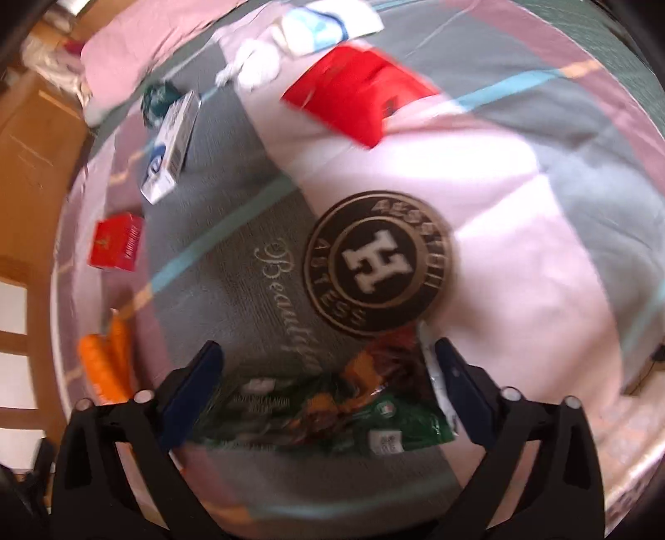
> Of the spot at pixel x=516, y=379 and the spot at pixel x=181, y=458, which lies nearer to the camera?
The spot at pixel x=516, y=379
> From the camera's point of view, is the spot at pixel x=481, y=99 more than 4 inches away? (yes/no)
Yes
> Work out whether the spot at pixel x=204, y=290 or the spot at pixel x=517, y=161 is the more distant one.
The spot at pixel x=204, y=290
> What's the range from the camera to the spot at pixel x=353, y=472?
Roughly 4.4 inches
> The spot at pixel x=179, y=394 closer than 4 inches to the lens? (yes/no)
Yes
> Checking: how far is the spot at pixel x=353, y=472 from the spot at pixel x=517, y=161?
Roughly 8.1 inches
